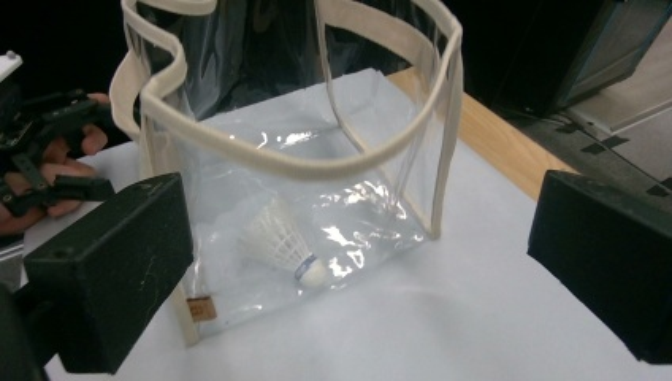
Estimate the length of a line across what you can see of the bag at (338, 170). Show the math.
Actual size ~ 21.6 cm
Endpoints: (141, 170), (447, 170)
Apparent size = 447 - 141 = 306 px
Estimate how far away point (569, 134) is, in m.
1.46
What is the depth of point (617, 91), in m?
1.65
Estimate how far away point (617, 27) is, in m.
1.29
